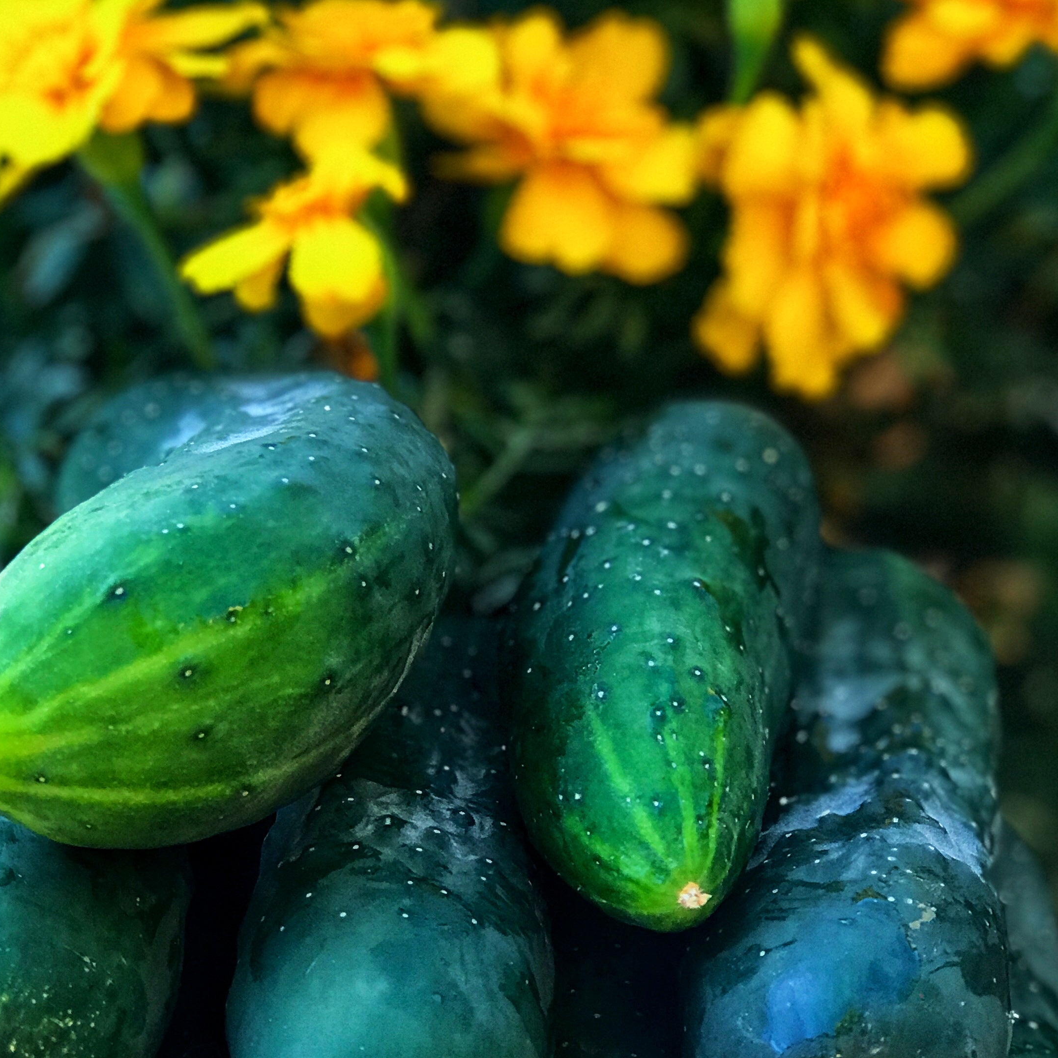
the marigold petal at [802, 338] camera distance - 44.5cm.
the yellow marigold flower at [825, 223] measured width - 4.3cm.
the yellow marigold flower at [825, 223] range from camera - 43.8cm.
